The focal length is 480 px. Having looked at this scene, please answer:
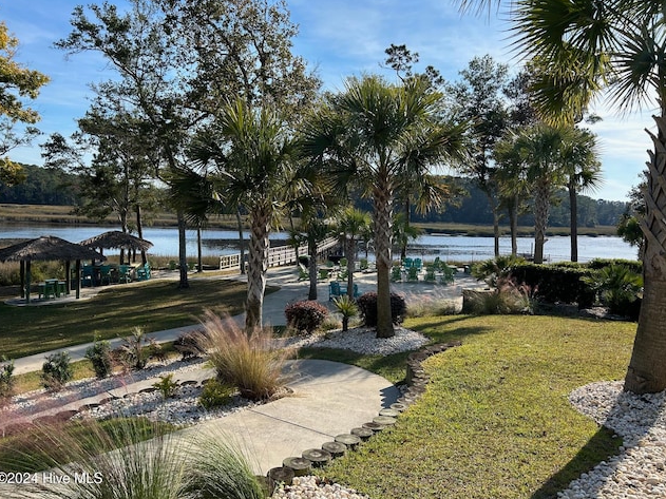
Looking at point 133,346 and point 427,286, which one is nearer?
point 133,346

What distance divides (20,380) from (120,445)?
684 cm

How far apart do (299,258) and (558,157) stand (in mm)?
14998

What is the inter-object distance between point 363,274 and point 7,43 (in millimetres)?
17458

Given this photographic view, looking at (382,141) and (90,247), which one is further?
(90,247)

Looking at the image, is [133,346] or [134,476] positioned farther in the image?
[133,346]

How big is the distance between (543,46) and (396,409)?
438 cm

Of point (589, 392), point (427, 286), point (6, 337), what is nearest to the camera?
point (589, 392)

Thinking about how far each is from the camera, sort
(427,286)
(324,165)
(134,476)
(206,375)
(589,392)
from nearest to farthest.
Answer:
(134,476) → (589,392) → (206,375) → (324,165) → (427,286)

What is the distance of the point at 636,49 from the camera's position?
5059mm

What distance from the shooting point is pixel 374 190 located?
378 inches

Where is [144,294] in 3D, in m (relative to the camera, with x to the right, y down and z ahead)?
(-7.86, 1.89, 19.92)

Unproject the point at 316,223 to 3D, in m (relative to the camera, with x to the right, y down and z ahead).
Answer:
(-0.55, -0.86, 15.60)

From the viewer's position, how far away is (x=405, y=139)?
8698mm

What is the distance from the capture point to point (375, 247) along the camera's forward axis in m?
9.74

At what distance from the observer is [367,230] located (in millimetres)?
15851

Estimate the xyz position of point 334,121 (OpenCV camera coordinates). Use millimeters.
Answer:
(20, -2462, 9226)

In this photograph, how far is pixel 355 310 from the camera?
10.7m

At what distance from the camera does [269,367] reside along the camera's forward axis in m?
6.10

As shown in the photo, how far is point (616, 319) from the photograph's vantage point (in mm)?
11318

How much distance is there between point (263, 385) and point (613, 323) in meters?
8.51

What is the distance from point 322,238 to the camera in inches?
633

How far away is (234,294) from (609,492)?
17.0 m
